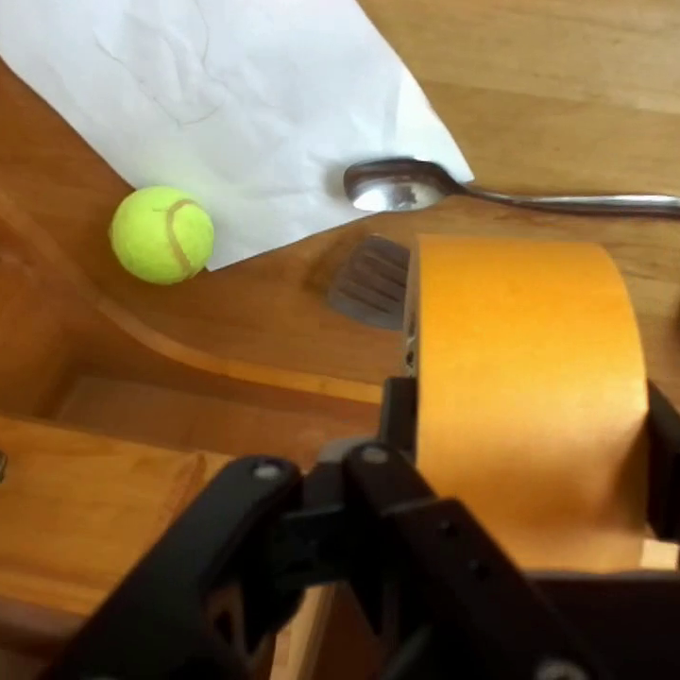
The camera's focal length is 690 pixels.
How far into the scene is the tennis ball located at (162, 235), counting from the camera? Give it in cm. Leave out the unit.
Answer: 41.7
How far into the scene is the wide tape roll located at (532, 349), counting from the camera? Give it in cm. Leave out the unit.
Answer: 14.9
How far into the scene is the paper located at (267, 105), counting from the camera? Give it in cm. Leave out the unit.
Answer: 38.2
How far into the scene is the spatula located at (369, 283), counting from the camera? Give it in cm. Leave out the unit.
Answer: 45.3
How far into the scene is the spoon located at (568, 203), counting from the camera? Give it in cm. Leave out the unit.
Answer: 39.0
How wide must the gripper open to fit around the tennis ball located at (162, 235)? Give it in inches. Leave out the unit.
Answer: 2.4
